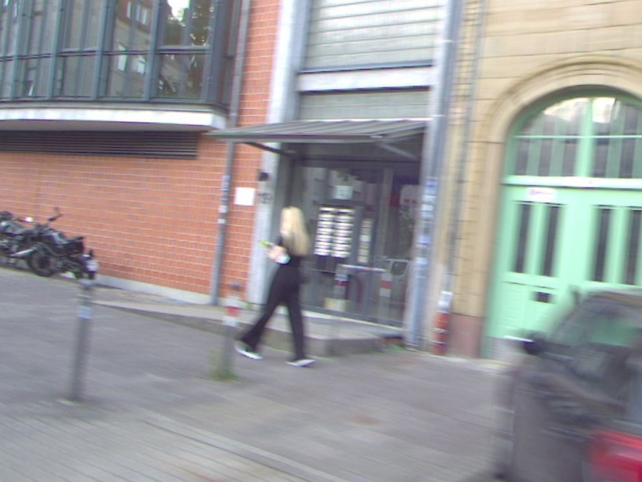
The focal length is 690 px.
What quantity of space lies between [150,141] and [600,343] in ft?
42.5

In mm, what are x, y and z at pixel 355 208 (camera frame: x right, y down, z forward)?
(574, -492, 11206)

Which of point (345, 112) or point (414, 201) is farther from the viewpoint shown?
point (414, 201)

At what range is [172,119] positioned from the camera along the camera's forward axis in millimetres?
13395

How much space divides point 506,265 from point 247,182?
520 cm

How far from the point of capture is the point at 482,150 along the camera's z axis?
31.3 feet

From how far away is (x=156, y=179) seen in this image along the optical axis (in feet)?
47.4

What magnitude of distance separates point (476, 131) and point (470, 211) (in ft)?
3.58

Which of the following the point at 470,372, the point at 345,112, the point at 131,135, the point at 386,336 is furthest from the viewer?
the point at 131,135

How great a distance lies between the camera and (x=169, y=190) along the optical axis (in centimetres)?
1415

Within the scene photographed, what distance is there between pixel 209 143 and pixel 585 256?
751 cm

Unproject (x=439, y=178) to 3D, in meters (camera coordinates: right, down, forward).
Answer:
(1.73, -0.88, 10.00)

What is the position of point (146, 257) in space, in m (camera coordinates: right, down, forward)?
(-3.31, 0.34, 14.43)

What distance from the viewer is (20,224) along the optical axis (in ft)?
57.7

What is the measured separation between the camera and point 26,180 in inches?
696

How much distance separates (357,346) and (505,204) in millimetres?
2830

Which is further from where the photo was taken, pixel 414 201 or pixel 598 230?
pixel 414 201

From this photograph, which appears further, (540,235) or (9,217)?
(9,217)

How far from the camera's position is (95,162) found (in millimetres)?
15864

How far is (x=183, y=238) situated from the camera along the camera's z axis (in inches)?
542

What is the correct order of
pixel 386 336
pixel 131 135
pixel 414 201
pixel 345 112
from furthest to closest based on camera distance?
1. pixel 131 135
2. pixel 414 201
3. pixel 345 112
4. pixel 386 336

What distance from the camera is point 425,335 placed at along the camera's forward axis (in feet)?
32.5

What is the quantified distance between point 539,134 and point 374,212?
15.1 ft
